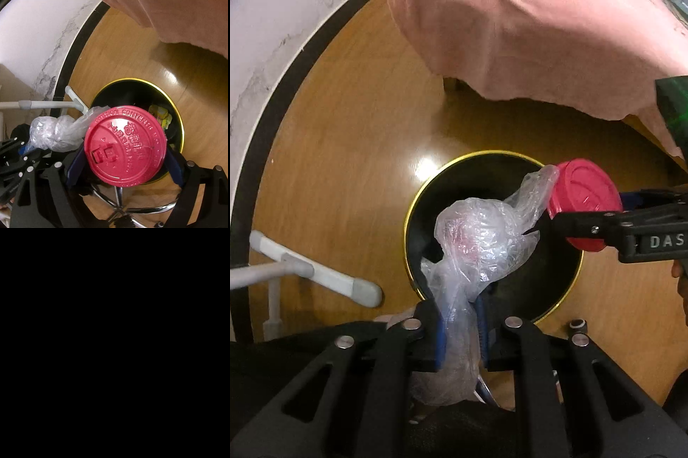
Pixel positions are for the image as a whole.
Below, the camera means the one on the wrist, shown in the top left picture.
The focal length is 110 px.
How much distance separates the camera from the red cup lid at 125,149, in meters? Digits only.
0.088
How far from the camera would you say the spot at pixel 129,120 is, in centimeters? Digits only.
8.9
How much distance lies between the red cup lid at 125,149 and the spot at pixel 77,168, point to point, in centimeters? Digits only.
4.6
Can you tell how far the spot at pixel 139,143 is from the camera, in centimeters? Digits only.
8.5
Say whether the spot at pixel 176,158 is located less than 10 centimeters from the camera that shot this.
yep
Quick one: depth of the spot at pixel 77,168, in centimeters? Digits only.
8.1
